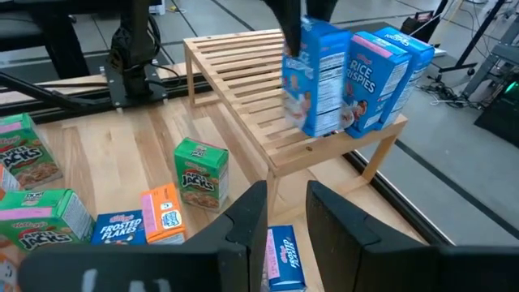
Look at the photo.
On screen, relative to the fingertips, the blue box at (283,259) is lower.
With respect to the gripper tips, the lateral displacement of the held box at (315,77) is 1.9 in right.
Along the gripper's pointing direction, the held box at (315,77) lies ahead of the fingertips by 8.1 in.
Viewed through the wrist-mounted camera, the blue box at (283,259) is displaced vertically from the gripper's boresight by 6.1 in down.
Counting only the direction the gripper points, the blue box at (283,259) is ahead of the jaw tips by 4.9 in.
